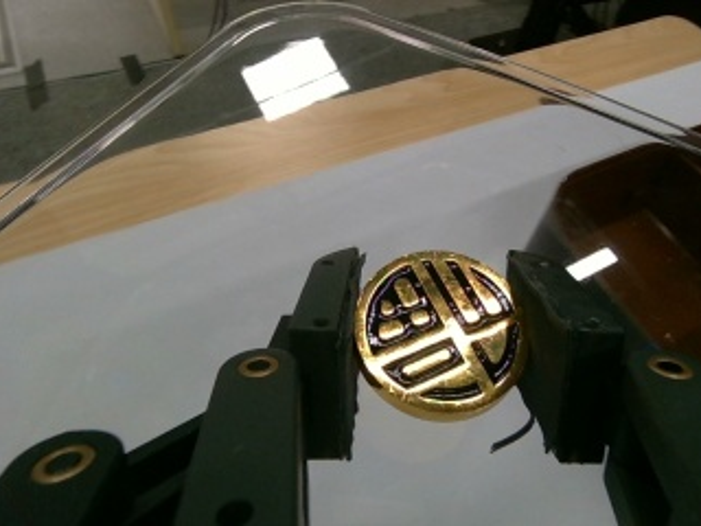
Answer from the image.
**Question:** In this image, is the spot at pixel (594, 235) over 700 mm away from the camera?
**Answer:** No.

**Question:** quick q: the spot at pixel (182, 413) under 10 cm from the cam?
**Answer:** No.

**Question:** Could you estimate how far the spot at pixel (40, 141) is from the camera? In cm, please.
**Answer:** About 134.7 cm from the camera.

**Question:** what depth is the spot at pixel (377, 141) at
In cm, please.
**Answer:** 40.6 cm from the camera.

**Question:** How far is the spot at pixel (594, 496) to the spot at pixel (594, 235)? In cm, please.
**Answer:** It's about 16.8 cm.

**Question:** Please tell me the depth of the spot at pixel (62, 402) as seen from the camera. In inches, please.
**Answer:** About 10.4 in from the camera.

